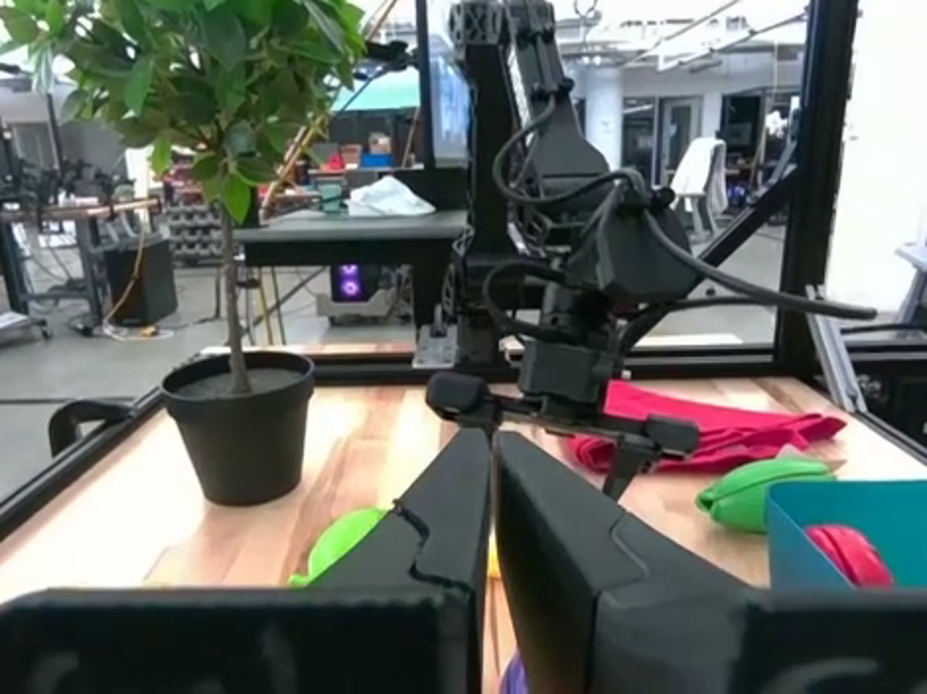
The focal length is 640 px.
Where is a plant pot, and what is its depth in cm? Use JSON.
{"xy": [243, 430], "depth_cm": 48.9}
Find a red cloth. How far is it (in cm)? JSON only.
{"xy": [748, 436], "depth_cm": 55.9}
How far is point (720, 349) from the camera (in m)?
0.790
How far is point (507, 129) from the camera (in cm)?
64.7
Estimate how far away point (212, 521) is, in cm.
48.9
